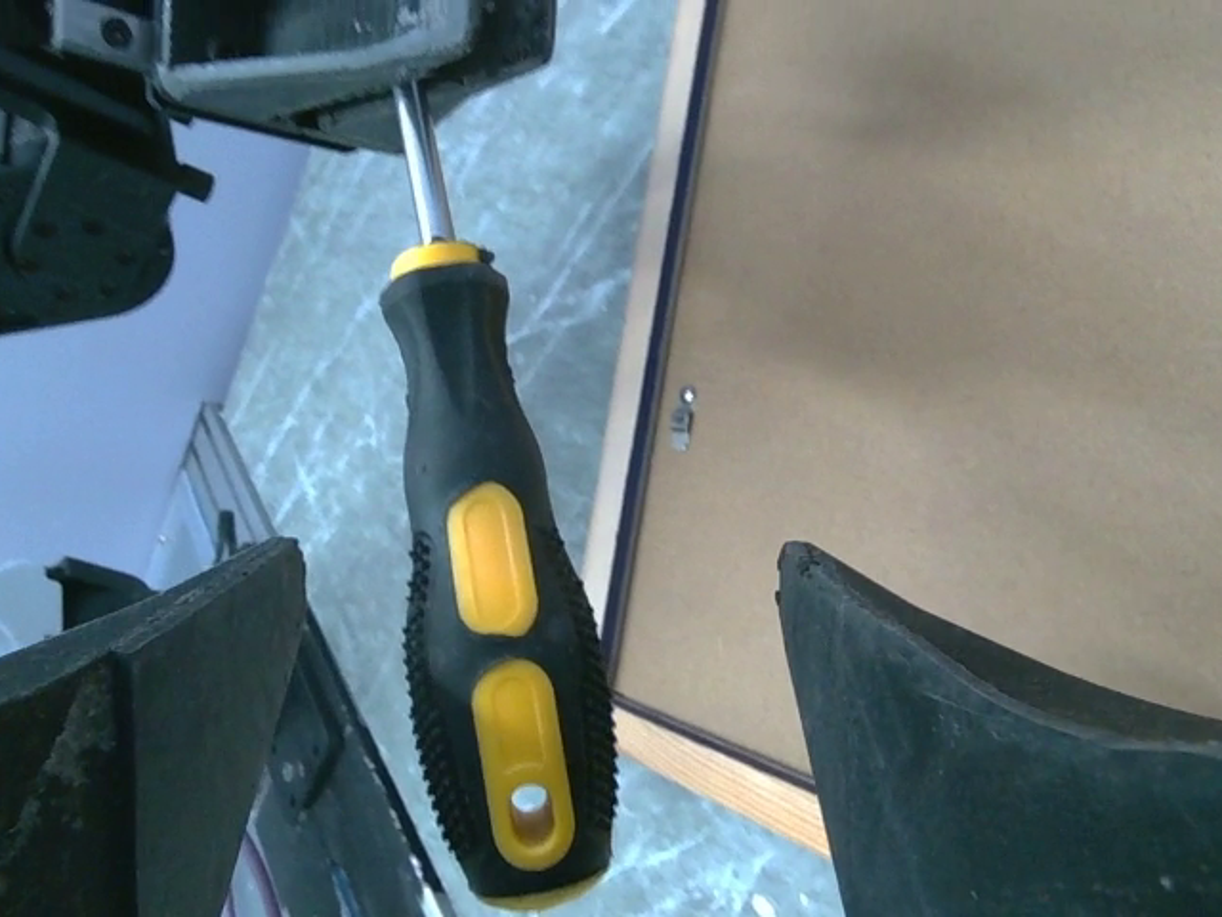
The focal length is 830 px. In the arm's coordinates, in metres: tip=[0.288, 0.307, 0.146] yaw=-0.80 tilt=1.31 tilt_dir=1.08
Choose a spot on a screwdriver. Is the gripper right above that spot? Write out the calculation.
Screwdriver: pixel (493, 631)
Spot straight below the gripper: (894, 608)
Offset right in the picture ≈ 0.020 m, after correcting for the viewing angle (in raw pixels, the point is left of the landing spot)
Offset up in the picture ≈ -0.015 m
Picture right, in the arm's axes = (cos(yaw), sin(yaw)) = (cos(-0.80), sin(-0.80)) = (0.697, -0.717)
Picture up, in the arm's axes = (-sin(yaw), cos(yaw)) = (0.717, 0.697)
Move = offset right × picture right + offset up × picture up = 0.020 × (0.697, -0.717) + (-0.015) × (0.717, 0.697) = (0.003, -0.025) m
New position = tip + move = (0.288, 0.307) + (0.003, -0.025) = (0.291, 0.282) m
Distance to move = √(0.003² + (-0.025)²) = 0.025 m
Lined up (within 0.02 m)? 0.025 ≥ 0.02, so no
